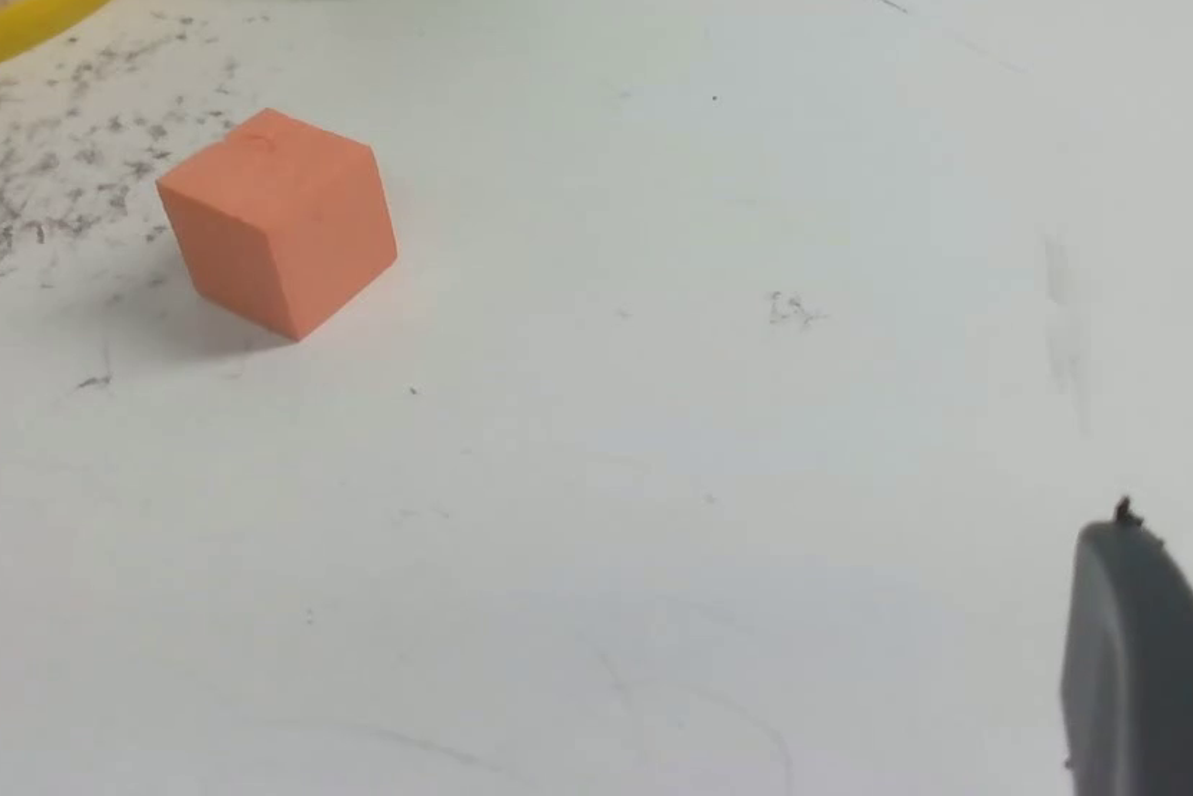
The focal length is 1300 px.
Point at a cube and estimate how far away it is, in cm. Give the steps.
Position in the image: (274, 198)
Edges: (192, 283), (376, 163)
Size in the image = √((376 - 192)² + (283 - 163)²) = 220 px
True size ≈ 5.4 cm
Distance from the camera = focal length × true size / size in the image = 1300 × 5.4 / 220 = 31.9 cm
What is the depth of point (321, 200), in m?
0.29
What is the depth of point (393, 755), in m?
0.23
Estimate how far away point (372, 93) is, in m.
0.38
